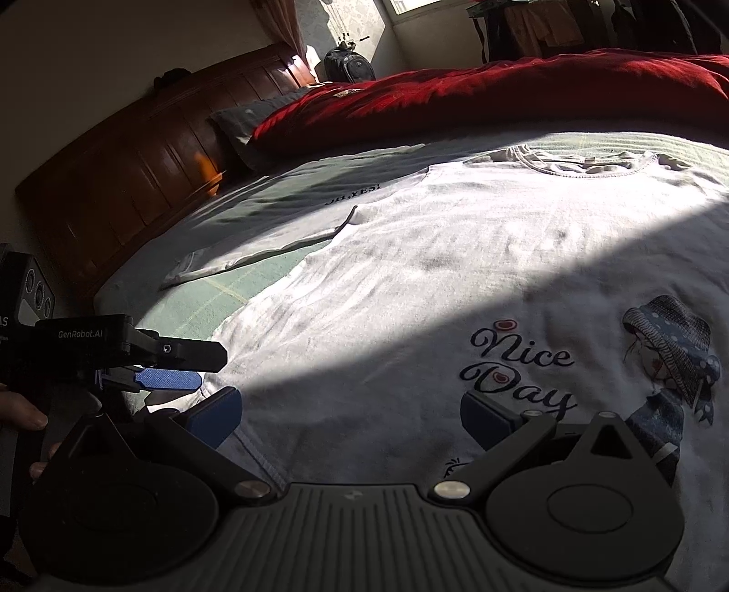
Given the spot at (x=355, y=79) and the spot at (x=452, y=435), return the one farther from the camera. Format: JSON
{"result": "spot at (x=355, y=79)"}

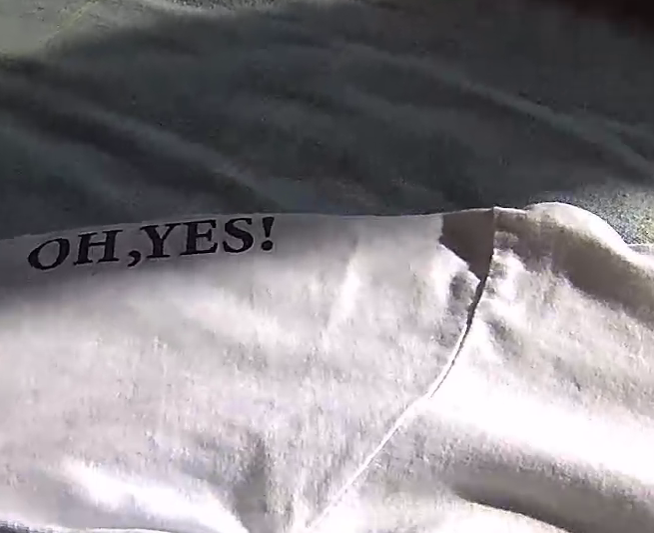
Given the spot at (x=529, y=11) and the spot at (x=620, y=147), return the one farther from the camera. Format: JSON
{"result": "spot at (x=529, y=11)"}

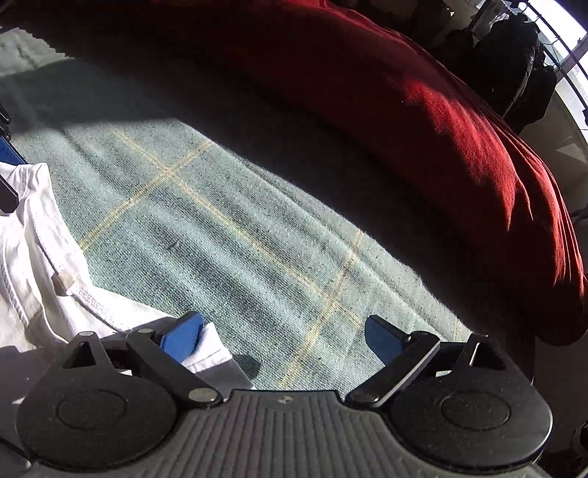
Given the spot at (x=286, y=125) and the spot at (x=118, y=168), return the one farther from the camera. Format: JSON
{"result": "spot at (x=286, y=125)"}

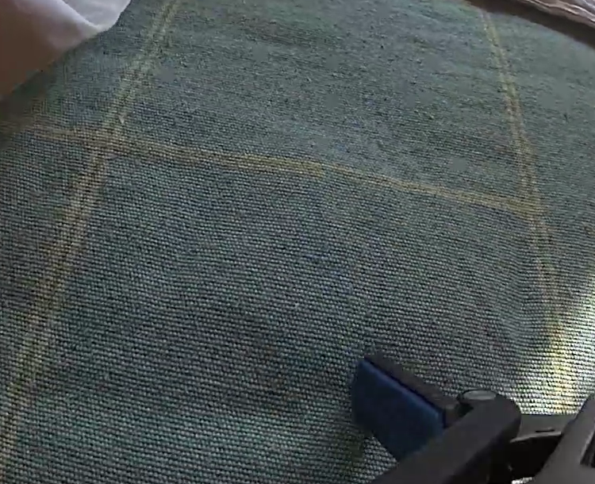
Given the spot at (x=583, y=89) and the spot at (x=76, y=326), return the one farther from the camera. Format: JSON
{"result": "spot at (x=583, y=89)"}

